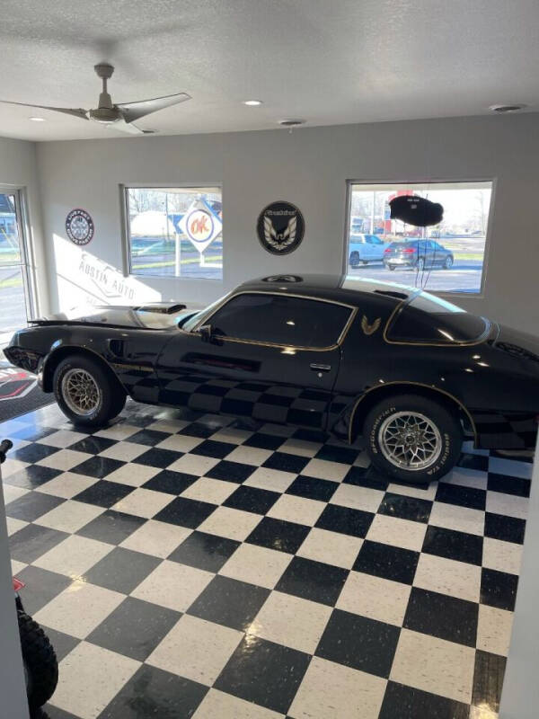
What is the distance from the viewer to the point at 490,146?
536 cm

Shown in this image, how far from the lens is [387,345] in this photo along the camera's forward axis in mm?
3361

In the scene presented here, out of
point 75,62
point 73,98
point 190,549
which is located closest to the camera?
point 190,549

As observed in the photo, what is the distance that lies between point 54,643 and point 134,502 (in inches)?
42.6

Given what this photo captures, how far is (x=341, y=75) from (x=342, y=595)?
3.42 metres

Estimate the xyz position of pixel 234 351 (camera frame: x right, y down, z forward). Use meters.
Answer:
(-0.24, -0.05, 3.69)

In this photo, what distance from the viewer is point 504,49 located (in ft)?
10.6

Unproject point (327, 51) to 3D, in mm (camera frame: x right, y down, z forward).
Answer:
(357, -1898, 3301)

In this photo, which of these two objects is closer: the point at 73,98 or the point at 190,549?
the point at 190,549

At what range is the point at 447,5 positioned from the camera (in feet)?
8.52

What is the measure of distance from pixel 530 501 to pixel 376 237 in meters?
5.19

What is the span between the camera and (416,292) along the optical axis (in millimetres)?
3889

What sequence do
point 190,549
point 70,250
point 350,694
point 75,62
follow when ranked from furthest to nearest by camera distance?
point 70,250
point 75,62
point 190,549
point 350,694

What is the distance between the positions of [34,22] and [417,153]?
3.98 metres

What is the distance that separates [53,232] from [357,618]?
23.9ft

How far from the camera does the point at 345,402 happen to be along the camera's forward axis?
134 inches

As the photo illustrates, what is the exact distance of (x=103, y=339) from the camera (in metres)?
4.06

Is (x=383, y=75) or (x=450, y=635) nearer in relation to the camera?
(x=450, y=635)

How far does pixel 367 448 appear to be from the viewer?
3.44 metres

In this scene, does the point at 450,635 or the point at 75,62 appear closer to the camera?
the point at 450,635

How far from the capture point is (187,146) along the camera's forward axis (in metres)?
6.73

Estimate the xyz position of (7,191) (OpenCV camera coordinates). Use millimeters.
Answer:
(-3710, -2374, 7582)

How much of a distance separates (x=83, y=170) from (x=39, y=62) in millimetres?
3982
